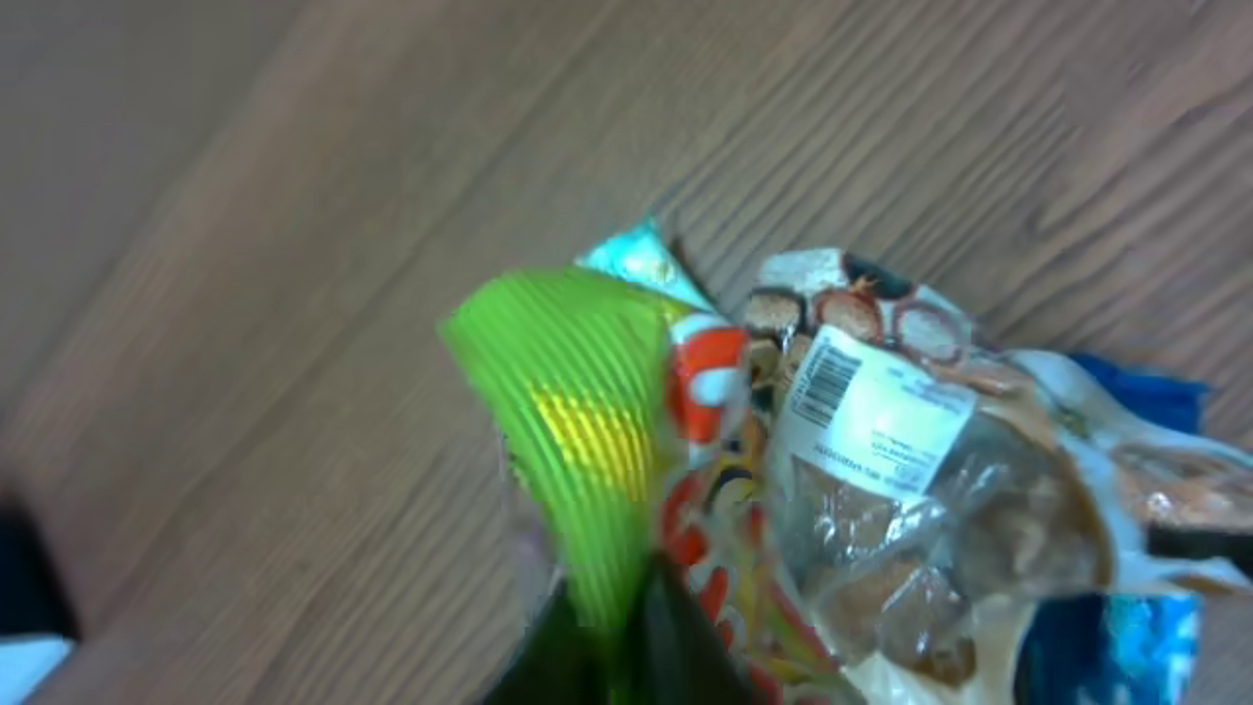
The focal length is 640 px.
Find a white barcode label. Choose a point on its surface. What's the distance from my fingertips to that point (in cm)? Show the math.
Where the fingertips would meet: at (619, 583), depth ≈ 9.5 cm
White barcode label: at (862, 402), depth ≈ 17.9 cm
Forward = object depth - fingertip depth = 17.9 - 9.5 = 8.4 cm
Right of the fingertips ≈ 6.8 cm
Down from the fingertips ≈ -2.0 cm
Total distance = √(forward² + right² + down²) = √(8.4² + 6.8² + (-2.0)²) = 11.0 cm
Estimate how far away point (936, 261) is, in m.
0.251
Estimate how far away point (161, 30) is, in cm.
40.5
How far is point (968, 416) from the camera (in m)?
0.166
